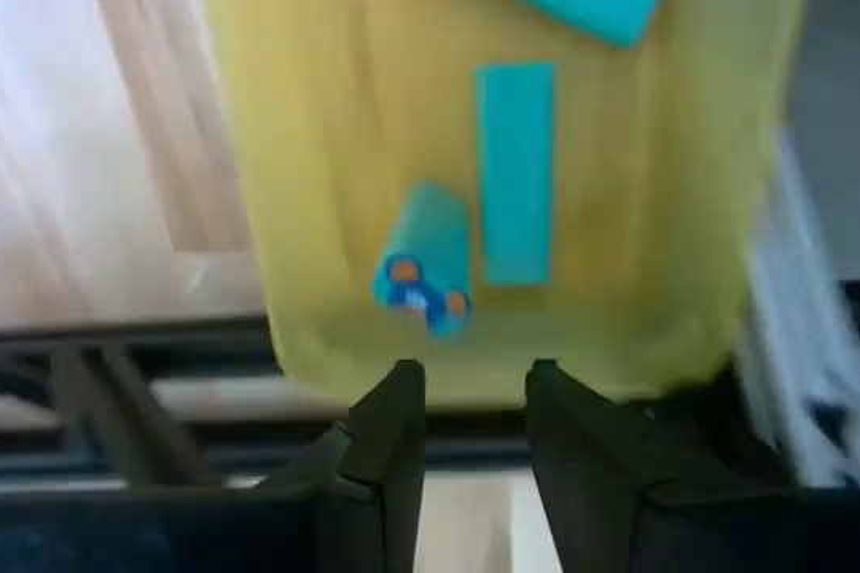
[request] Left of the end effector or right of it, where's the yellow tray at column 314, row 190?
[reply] left
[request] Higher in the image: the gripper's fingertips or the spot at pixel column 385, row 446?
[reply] the gripper's fingertips
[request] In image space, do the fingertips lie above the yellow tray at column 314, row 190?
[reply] no
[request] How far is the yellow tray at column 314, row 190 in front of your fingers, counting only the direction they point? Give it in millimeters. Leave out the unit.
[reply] 86
